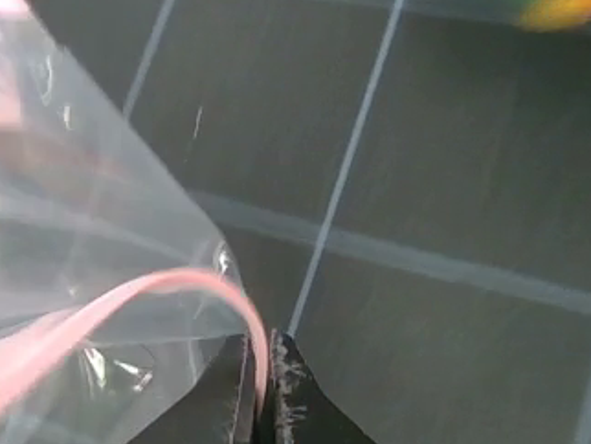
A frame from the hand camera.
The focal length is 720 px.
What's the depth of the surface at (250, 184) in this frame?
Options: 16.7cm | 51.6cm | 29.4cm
29.4cm
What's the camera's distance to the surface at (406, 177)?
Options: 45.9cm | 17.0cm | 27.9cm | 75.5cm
27.9cm
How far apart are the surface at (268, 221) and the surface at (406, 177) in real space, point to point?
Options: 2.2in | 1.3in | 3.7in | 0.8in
2.2in
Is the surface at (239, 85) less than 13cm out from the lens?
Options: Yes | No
No
